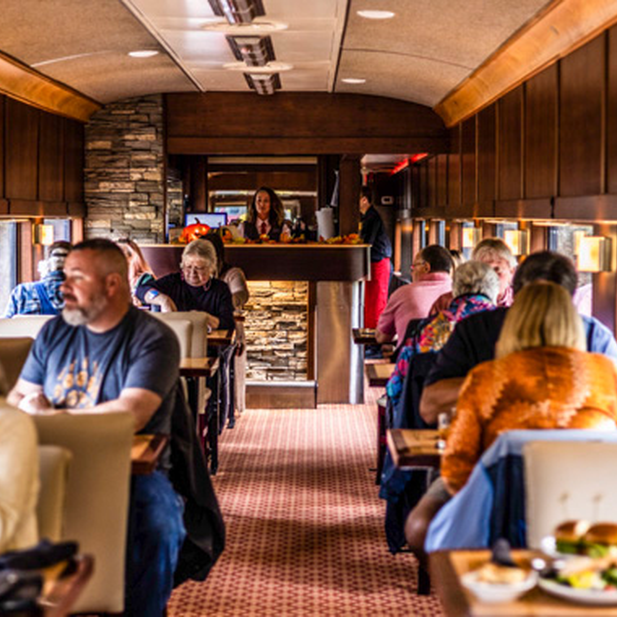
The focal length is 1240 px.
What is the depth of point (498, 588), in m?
2.760
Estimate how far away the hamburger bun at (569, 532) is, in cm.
310.7
